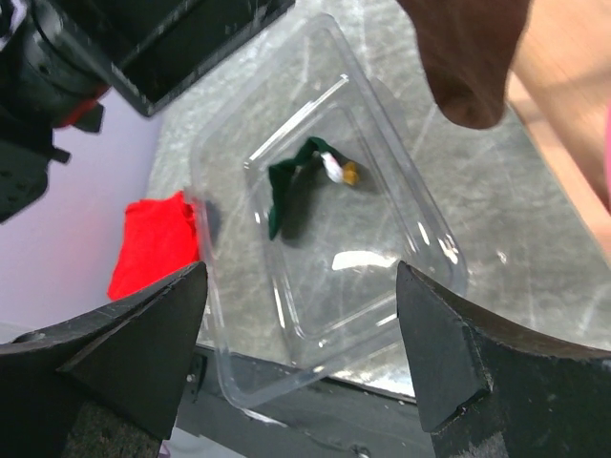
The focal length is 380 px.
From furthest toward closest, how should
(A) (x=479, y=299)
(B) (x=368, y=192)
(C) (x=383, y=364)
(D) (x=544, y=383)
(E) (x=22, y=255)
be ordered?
(E) (x=22, y=255) > (B) (x=368, y=192) > (C) (x=383, y=364) > (A) (x=479, y=299) > (D) (x=544, y=383)

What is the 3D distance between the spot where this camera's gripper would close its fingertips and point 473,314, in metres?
0.072

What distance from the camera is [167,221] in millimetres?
696

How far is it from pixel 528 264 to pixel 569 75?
18.5cm

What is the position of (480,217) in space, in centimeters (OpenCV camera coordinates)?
(17.1, -1.0, 38.0)

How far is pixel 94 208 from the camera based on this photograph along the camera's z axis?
837 mm

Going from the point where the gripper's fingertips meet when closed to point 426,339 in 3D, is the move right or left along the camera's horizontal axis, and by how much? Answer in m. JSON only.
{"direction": "right", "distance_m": 0.038}

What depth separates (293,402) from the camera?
46.7 centimetres

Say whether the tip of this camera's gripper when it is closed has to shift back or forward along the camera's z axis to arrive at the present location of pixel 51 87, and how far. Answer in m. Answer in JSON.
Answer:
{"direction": "forward", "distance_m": 0.073}

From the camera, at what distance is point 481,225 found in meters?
0.378

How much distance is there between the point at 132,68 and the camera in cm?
16.5

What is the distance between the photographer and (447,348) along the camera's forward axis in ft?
0.298

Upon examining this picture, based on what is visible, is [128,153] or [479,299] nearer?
[479,299]

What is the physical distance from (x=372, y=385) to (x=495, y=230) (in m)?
0.209

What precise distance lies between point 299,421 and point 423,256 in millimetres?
250

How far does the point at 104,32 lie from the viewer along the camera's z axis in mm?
158

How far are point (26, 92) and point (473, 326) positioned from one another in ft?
0.905

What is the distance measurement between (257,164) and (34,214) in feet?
1.599

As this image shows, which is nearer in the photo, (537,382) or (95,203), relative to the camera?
(537,382)

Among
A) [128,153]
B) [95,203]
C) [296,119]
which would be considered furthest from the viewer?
[128,153]

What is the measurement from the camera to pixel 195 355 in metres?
0.606

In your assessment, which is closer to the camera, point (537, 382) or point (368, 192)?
point (537, 382)

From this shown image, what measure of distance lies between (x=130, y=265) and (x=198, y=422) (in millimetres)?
337

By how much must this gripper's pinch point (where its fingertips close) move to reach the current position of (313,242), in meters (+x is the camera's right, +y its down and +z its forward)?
(0.006, 0.003, 0.365)

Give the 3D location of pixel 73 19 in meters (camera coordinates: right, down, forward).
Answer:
(-0.097, -0.084, 0.150)

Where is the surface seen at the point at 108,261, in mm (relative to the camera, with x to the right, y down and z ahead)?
(-469, 80, 854)

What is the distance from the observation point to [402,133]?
46.6cm
